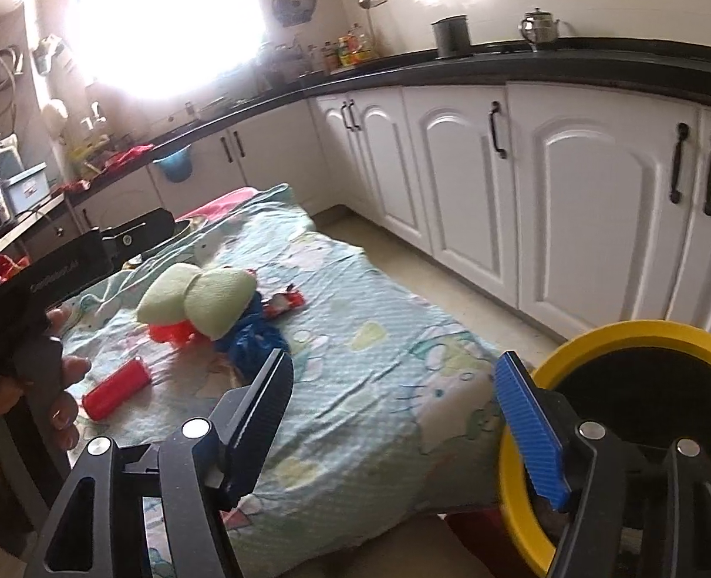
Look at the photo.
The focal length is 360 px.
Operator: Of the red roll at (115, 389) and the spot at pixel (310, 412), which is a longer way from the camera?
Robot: The red roll at (115, 389)
